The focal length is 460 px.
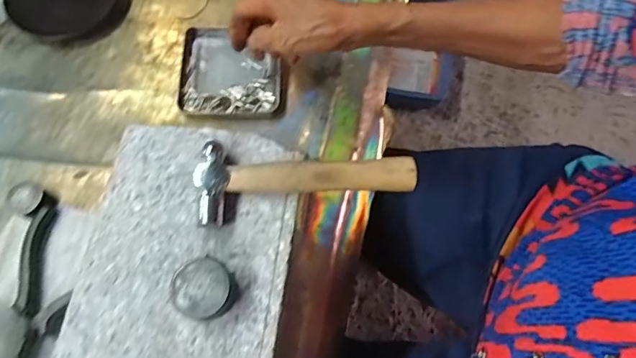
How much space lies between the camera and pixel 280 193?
1.057 feet

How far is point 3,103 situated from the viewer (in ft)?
1.487

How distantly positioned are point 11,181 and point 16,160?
0.021 metres

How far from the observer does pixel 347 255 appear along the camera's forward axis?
42.6cm

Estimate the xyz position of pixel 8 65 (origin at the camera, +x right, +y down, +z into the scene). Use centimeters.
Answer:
(-31.6, -11.6, 47.0)

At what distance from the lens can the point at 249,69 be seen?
1.509 feet

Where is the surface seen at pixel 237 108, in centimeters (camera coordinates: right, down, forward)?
(-7.8, -6.8, 44.3)

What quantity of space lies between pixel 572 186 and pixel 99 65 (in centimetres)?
46.9

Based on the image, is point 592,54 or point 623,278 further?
point 592,54

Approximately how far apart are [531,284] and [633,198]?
83 millimetres

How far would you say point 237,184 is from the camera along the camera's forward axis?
1.049 ft

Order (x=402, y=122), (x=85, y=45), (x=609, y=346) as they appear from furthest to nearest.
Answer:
(x=402, y=122)
(x=85, y=45)
(x=609, y=346)

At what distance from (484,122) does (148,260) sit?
2.874ft

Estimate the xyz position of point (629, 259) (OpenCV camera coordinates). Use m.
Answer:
(0.161, 0.042, 0.239)

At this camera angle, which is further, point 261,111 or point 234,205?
point 261,111

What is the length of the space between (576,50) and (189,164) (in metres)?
0.289

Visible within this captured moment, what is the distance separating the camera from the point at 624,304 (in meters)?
0.233

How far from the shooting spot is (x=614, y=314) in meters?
0.237

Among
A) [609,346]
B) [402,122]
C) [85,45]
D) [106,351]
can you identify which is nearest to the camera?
[609,346]

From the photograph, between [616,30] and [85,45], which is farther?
[85,45]

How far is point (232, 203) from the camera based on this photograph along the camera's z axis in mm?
326

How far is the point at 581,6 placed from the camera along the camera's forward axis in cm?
31.7

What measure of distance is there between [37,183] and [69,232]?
5.9cm
